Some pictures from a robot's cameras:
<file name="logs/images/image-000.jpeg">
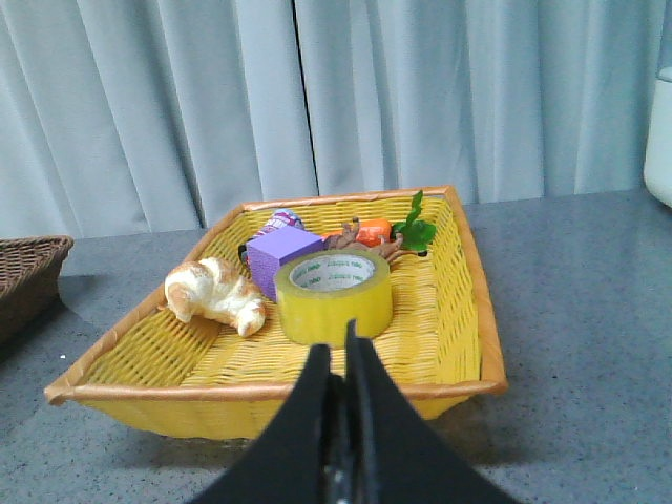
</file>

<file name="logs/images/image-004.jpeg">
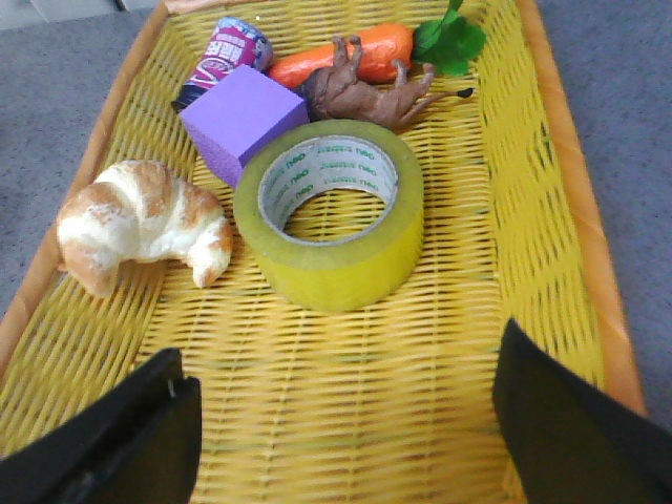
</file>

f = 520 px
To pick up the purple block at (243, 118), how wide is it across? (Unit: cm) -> approximately 7.1 centimetres
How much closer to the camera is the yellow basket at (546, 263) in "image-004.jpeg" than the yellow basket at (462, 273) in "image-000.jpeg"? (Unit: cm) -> 18.9 centimetres
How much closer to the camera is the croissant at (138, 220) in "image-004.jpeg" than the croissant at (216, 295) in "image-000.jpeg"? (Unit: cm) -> 18.6 centimetres
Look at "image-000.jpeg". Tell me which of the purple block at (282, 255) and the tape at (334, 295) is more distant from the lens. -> the purple block
